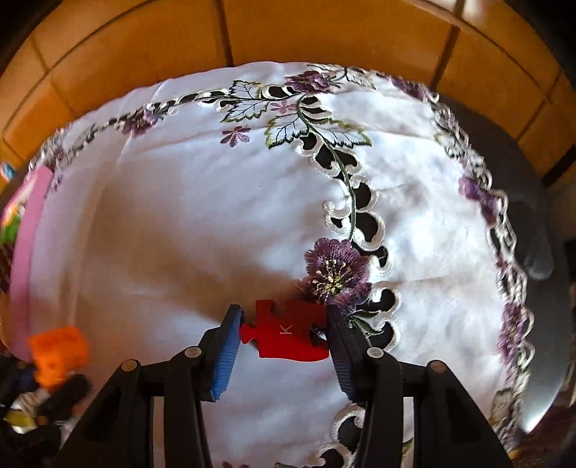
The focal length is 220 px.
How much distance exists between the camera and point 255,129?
0.584 ft

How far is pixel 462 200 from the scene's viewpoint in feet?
0.503

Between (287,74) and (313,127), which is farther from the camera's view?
(287,74)

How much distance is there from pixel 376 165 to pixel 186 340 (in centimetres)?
19.3

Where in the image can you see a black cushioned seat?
[504, 162]

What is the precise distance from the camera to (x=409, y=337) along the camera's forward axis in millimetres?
117

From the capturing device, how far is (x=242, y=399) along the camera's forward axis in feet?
0.352

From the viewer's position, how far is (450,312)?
121 millimetres

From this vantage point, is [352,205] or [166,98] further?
[166,98]

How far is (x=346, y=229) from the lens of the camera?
14.4 cm

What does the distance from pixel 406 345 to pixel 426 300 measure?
0.111 ft

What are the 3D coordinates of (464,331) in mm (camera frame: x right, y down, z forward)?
(134, 59, 115)

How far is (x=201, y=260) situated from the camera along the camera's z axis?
0.455 feet

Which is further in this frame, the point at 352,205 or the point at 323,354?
the point at 352,205

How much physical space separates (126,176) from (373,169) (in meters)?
0.224

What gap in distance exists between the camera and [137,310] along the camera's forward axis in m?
0.125

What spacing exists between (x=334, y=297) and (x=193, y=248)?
0.318 feet

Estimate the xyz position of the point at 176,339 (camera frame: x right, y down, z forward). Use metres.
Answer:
(-0.067, 0.055, 0.120)
